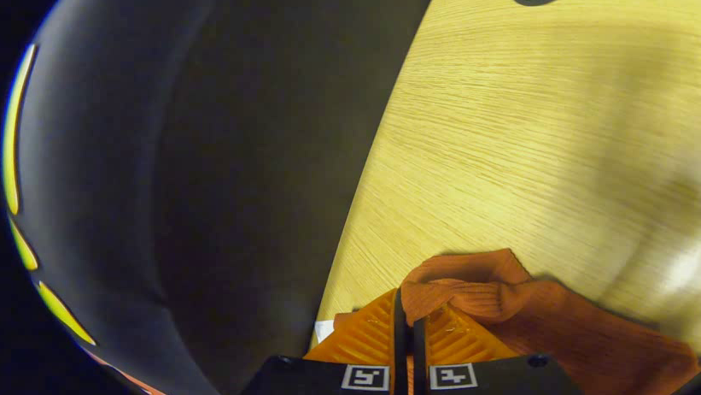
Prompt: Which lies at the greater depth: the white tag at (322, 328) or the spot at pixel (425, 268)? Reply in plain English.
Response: My answer is the white tag at (322, 328).

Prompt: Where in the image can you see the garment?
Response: (544, 318)

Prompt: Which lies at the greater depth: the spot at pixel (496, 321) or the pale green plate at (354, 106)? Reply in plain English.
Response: I don't see the pale green plate anywhere in the frame.

